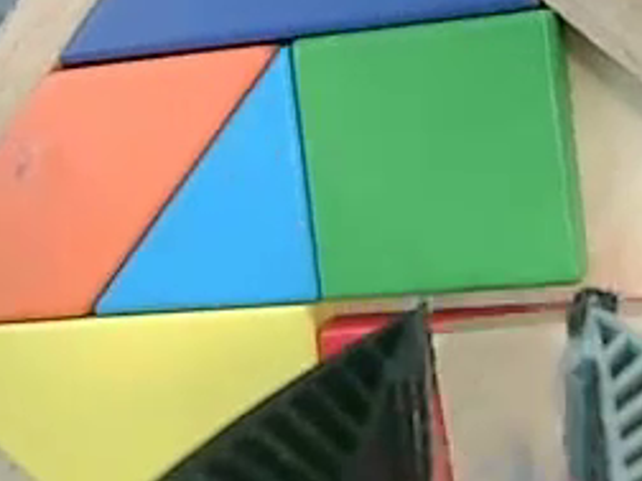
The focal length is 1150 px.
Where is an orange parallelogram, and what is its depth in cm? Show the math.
Position in the image: (72, 184)
Edges: (5, 136), (142, 234)
Size in pixels = sqrt((142 - 5)**2 + (234 - 136)**2) = 168 px
Physical size ~ 2.5 cm
Depth = focal length * physical size / size in pixels = 1150 * 2.5 / 168 = 17.1 cm
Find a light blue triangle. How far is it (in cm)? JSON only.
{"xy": [235, 227], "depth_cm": 15.7}
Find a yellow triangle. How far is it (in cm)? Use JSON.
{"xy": [121, 388], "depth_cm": 16.4}
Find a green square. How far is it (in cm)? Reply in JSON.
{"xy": [439, 151], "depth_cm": 14.8}
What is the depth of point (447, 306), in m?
0.153
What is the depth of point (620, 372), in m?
0.118
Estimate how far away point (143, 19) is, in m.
0.157
